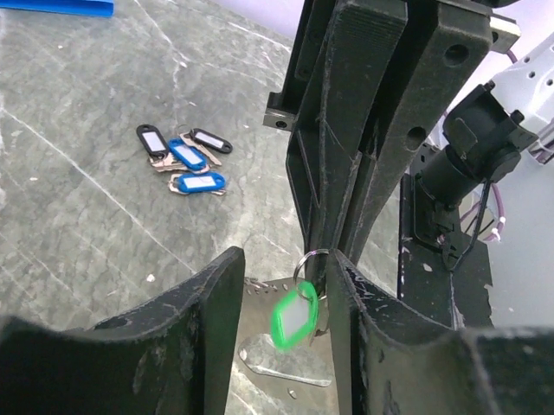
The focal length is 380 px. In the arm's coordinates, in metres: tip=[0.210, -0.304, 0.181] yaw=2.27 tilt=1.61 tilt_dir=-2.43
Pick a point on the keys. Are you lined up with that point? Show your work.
Keys: at (295, 316)
Spot straight below the gripper: (209, 378)
Gap right in the image ≈ 0.015 m
Gap up in the image ≈ -0.013 m (measured parallel to the ground, though from here the point appears above the landing spot)
Image right, in the arm's axes = (cos(yaw), sin(yaw)) = (cos(2.27), sin(2.27)) = (-0.644, 0.765)
Image up, in the arm's axes = (-sin(yaw), cos(yaw)) = (-0.765, -0.644)
Move = gap right * image right + gap up * image up = 0.015 * (-0.644, 0.765) + (-0.013) * (-0.765, -0.644) = (0.000, 0.020) m
Target = tip + move = (0.210, -0.304) + (0.000, 0.020) = (0.210, -0.284) m
Distance to move = sqrt(0.000^2 + 0.020^2) = 0.02000 m
Lined up (within 0.02 m)? 0.02000 >= 0.02, so no
